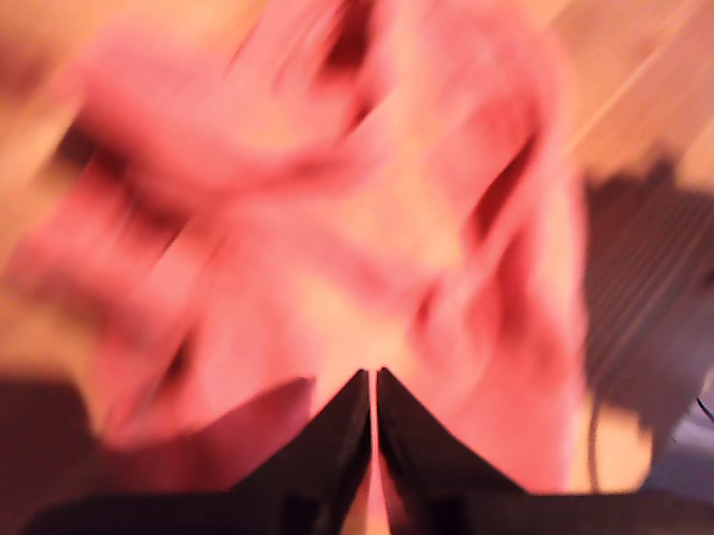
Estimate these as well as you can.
| camera depth of the spot at pixel <466, 454> | 9.0 cm |
| the underwear at pixel <322, 210> depth (from camera) | 21.7 cm |
| closest between the spot at pixel <403, 55> and the spot at pixel <242, 299> | the spot at pixel <242, 299> |
| viewer distance to the spot at pixel <285, 34> | 22.1 cm |
